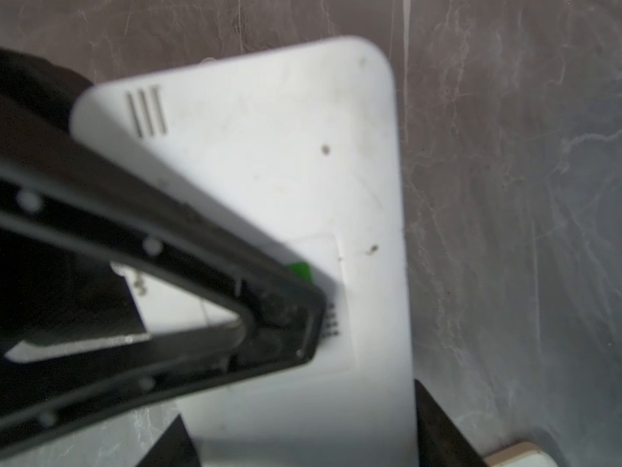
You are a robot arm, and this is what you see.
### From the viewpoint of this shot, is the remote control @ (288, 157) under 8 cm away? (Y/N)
Y

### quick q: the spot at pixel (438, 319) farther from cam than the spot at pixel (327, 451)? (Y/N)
Y

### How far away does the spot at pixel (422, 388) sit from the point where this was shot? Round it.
around 8 cm

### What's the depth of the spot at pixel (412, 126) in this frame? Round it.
around 18 cm

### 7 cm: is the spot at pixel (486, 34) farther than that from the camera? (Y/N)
Y

